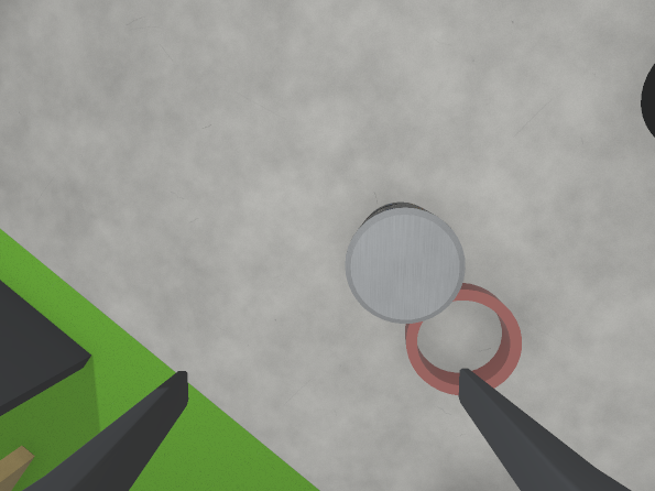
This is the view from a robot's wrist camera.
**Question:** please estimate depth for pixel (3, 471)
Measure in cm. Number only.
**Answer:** 134.7

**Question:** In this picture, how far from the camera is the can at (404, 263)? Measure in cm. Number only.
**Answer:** 23.3

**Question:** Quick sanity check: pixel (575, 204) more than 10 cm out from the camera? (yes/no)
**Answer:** Yes

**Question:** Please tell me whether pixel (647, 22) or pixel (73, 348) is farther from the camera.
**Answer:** pixel (73, 348)

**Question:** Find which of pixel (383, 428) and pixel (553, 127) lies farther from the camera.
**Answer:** pixel (383, 428)

